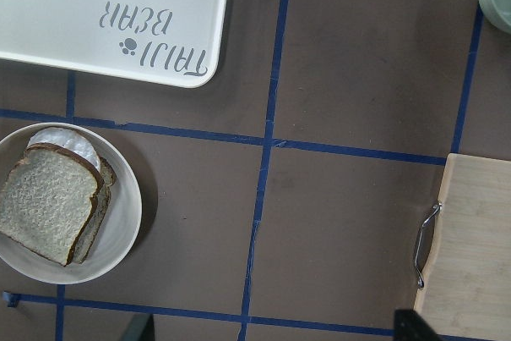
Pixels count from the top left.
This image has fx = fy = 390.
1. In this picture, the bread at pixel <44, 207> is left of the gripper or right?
Left
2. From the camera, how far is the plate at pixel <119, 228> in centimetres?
Approximately 49.2 centimetres
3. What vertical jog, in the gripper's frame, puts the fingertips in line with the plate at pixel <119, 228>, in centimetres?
4.2 centimetres down
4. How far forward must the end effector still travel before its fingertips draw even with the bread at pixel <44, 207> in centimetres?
Approximately 29.7 centimetres
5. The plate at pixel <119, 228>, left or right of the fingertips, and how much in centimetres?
16.7 centimetres to the left
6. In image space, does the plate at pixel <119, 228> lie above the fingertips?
Yes
